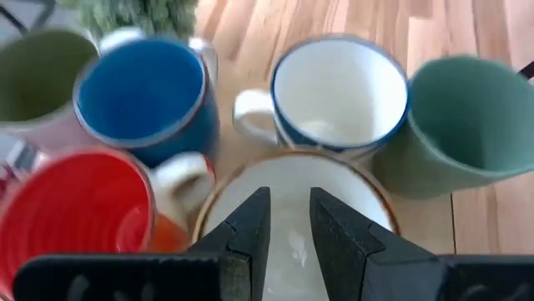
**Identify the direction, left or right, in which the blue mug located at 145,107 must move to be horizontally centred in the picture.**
right

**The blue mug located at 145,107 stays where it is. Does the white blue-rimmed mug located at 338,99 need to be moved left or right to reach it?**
left

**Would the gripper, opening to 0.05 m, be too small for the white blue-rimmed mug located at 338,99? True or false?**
true

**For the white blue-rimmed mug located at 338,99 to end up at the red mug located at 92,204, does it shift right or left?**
left

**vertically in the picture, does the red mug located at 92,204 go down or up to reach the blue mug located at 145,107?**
up

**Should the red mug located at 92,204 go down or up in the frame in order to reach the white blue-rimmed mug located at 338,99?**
up

